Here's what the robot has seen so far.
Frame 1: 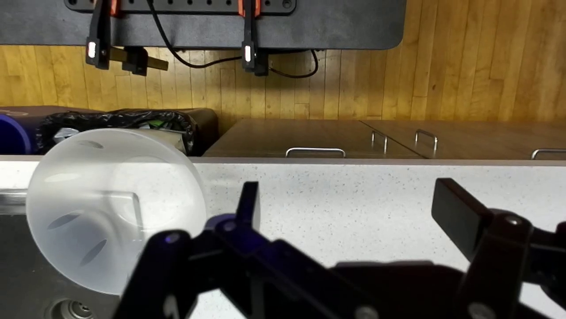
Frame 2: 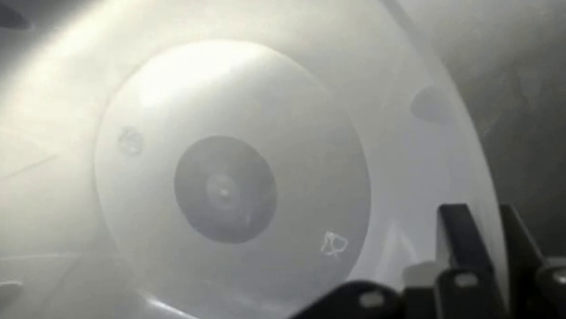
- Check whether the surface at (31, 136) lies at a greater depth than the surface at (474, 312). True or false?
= true
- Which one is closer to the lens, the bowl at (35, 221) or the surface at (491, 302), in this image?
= surface at (491, 302)
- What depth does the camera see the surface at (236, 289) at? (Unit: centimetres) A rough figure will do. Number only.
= 24
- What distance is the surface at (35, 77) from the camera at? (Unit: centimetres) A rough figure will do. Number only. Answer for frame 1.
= 126
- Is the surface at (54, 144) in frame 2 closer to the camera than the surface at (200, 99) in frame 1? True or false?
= true
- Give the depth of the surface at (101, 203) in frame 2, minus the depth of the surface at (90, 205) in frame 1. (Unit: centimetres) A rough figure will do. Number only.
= -19
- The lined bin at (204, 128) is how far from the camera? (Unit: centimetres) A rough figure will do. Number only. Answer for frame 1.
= 108
